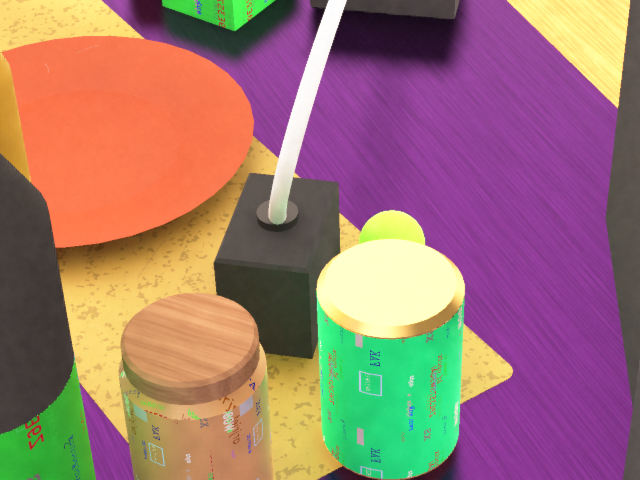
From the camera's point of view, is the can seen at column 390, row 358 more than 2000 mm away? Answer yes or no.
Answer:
no
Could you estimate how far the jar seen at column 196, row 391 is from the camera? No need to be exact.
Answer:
716 mm
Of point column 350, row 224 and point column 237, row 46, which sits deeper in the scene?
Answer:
point column 237, row 46
